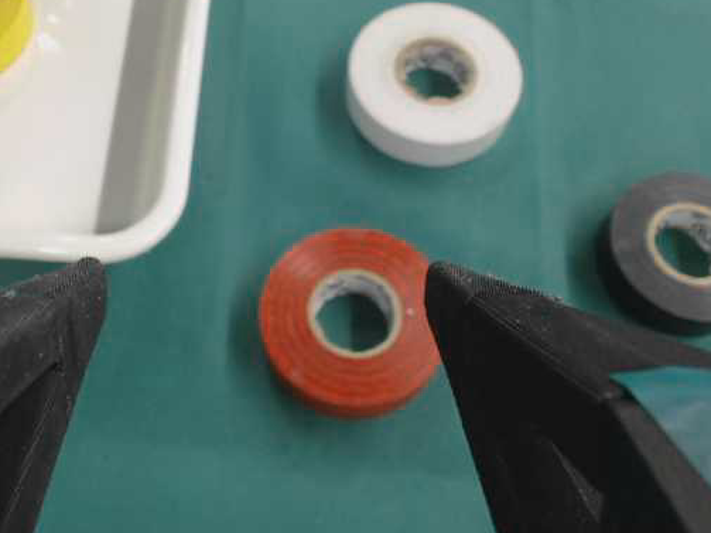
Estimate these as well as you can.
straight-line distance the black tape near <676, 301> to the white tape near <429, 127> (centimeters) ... 12.1
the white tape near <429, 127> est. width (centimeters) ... 7.6
